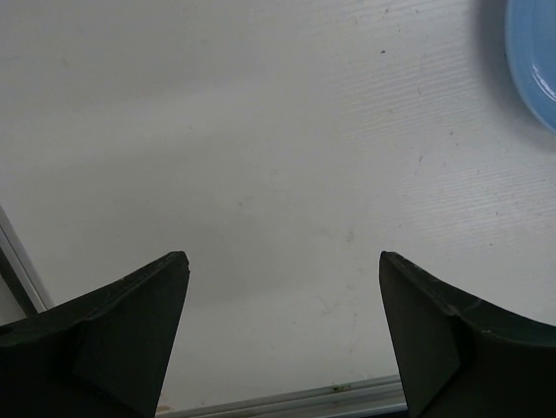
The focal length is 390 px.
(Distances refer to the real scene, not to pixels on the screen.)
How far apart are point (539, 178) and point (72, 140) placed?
1.221 ft

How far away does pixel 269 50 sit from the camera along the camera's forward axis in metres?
0.276

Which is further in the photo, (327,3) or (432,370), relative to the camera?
(327,3)

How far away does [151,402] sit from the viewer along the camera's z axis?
0.114 metres

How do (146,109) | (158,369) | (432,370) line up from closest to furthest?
(432,370) < (158,369) < (146,109)

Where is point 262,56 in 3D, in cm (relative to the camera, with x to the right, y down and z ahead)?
(-1.1, -10.9, 27.7)

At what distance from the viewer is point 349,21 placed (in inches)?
10.45

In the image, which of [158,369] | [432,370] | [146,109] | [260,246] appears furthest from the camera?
[260,246]

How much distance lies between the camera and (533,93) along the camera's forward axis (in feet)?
0.855

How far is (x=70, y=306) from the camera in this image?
0.094 meters

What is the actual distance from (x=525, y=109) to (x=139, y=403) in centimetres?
31.1

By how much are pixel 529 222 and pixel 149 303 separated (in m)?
0.318

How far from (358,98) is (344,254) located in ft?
0.423

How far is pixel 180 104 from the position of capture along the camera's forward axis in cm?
29.3

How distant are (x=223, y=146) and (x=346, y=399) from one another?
28.3 cm

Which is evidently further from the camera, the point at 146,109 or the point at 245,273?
the point at 245,273

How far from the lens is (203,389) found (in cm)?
39.1

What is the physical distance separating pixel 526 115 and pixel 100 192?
0.340 m

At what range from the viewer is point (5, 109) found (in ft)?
0.990

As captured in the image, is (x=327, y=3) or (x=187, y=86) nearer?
(x=327, y=3)

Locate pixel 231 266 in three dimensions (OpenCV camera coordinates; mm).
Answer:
(-41, 50, 339)

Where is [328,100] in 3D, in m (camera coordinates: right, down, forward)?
(0.038, -0.080, 0.285)

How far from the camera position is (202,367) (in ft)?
1.248
